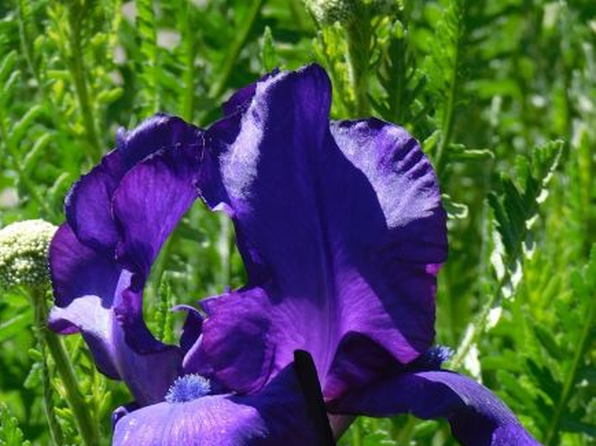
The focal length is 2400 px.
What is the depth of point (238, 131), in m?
0.602
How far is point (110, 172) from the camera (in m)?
0.634
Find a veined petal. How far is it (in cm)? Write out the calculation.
Position in the image: (322, 233)
Endpoints: (302, 69), (338, 393)
Span in pixels = sqrt((338 - 302)^2 + (393 - 69)^2) = 326 px
Physical span: about 8.2 cm
Depth = focal length * physical span / span in pixels = 2400 * 8.2 / 326 = 60.4 cm
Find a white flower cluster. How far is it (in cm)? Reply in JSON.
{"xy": [15, 254], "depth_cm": 62.9}
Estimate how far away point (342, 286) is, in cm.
61.0
